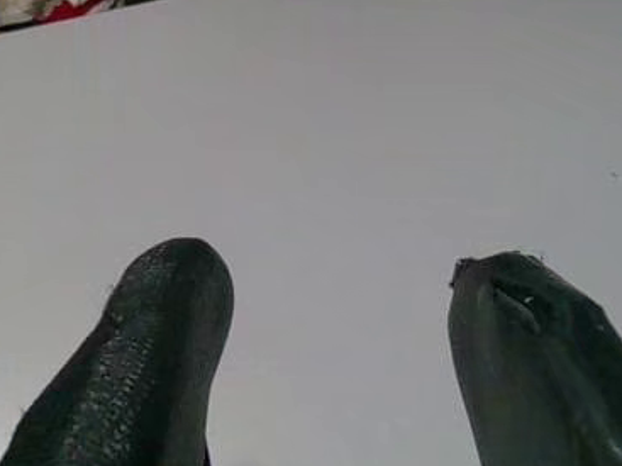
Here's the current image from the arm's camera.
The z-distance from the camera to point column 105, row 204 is 14.5 inches.
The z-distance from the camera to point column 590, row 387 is 2.7 inches.
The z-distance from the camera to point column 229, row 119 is 17.7 inches.
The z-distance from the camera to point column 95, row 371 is 2.6 inches.
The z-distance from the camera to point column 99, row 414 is 2.5 inches.
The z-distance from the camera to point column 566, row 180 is 14.6 inches.
